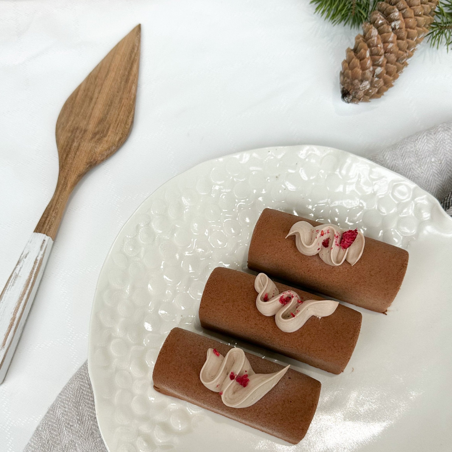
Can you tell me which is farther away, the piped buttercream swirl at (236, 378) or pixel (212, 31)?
That would be pixel (212, 31).

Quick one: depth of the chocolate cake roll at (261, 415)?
Close to 35.1 cm.

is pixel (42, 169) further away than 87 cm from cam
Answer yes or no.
no

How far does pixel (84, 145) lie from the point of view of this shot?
Its depth is about 42.2 cm.

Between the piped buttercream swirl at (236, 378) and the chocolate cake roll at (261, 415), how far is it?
approx 2.9 cm

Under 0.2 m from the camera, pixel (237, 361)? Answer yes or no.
no

